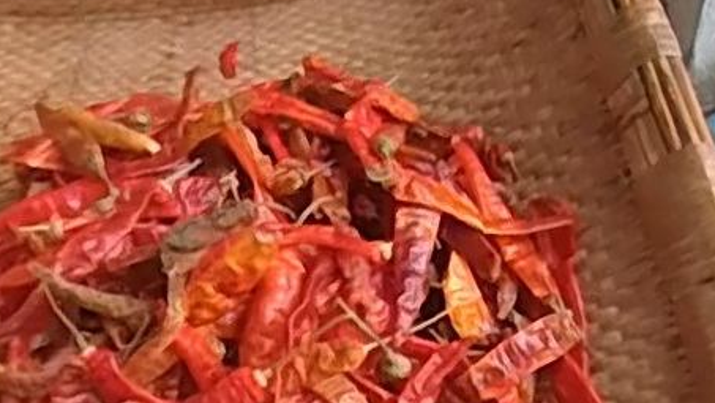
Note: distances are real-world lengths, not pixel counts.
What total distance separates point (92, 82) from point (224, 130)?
0.20 m

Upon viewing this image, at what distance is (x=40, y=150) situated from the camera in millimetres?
478

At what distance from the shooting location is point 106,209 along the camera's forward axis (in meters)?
0.42

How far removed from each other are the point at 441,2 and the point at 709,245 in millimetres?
283

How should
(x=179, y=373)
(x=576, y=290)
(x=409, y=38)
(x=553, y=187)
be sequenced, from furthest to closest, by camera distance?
(x=409, y=38), (x=553, y=187), (x=576, y=290), (x=179, y=373)

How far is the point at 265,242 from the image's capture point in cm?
36.4

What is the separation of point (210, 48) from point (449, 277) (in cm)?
28.3

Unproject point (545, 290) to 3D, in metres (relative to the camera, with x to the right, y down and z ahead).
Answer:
(0.088, 0.041, 0.417)

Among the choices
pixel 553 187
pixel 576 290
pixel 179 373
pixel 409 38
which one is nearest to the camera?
pixel 179 373

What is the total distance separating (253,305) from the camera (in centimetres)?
38.3

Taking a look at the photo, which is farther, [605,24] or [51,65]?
[51,65]

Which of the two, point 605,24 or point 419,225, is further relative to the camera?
point 605,24

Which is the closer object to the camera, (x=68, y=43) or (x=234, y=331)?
(x=234, y=331)

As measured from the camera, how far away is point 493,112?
523 millimetres

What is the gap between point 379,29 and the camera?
0.61m

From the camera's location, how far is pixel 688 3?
976 mm

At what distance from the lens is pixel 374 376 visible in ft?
1.32

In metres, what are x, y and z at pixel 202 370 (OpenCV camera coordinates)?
(-0.063, 0.070, 0.372)

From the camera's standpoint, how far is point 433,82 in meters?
0.57

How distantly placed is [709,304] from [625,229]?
0.227 ft

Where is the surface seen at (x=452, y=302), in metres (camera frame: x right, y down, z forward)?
(0.045, 0.047, 0.420)

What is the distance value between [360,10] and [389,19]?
0.03 meters

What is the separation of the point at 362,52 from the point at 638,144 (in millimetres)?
236
